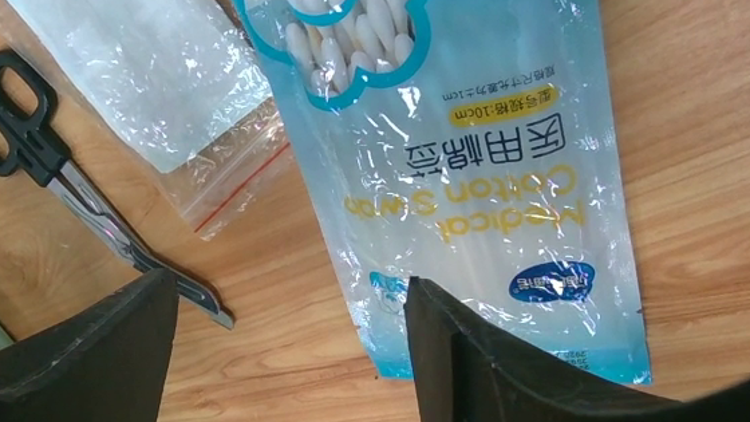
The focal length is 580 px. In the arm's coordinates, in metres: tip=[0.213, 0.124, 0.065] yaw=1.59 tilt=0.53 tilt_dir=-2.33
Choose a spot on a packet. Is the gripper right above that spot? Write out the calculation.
Packet: pixel (418, 0)
Where the gripper would land: (343, 213)
Error right in the image ≈ 0.019 m
Error up in the image ≈ 0.065 m
Image right, in the arm's axes = (cos(yaw), sin(yaw)) = (cos(1.59), sin(1.59)) = (-0.019, 1.000)
Image up, in the arm's axes = (-sin(yaw), cos(yaw)) = (-1.000, -0.019)
Move = error right × image right + error up × image up = 0.019 × (-0.019, 1.000) + 0.065 × (-1.000, -0.019) = (-0.065, 0.018) m
Goal = tip + move = (0.213, 0.124) + (-0.065, 0.018) = (0.148, 0.142) m
Length of the move = √((-0.065)² + 0.018²) = 0.067 m
Lined up (within 0.02 m)? 0.067 ≥ 0.02, so no
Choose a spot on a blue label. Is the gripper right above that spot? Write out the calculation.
Blue label: pixel (552, 282)
Where the gripper would land: (343, 213)
Error right in the image ≈ 0.065 m
Error up in the image ≈ -0.012 m
Image right, in the arm's axes = (cos(yaw), sin(yaw)) = (cos(1.59), sin(1.59)) = (-0.019, 1.000)
Image up, in the arm's axes = (-sin(yaw), cos(yaw)) = (-1.000, -0.019)
Move = error right × image right + error up × image up = 0.065 × (-0.019, 1.000) + (-0.012) × (-1.000, -0.019) = (0.011, 0.065) m
Goal = tip + move = (0.213, 0.124) + (0.011, 0.065) = (0.224, 0.189) m
Length of the move = √(0.011² + 0.065²) = 0.066 m
Lined up (within 0.02 m)? 0.066 ≥ 0.02, so no
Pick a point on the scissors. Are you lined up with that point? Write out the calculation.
Scissors: pixel (39, 154)
Where the gripper would land: (343, 213)
Error right in the image ≈ -0.136 m
Error up in the image ≈ -0.004 m
Image right, in the arm's axes = (cos(yaw), sin(yaw)) = (cos(1.59), sin(1.59)) = (-0.019, 1.000)
Image up, in the arm's axes = (-sin(yaw), cos(yaw)) = (-1.000, -0.019)
Move = error right × image right + error up × image up = -0.136 × (-0.019, 1.000) + (-0.004) × (-1.000, -0.019) = (0.007, -0.136) m
Goal = tip + move = (0.213, 0.124) + (0.007, -0.136) = (0.220, -0.012) m
Length of the move = √(0.007² + (-0.136)²) = 0.136 m
Lined up (within 0.02 m)? 0.136 ≥ 0.02, so no
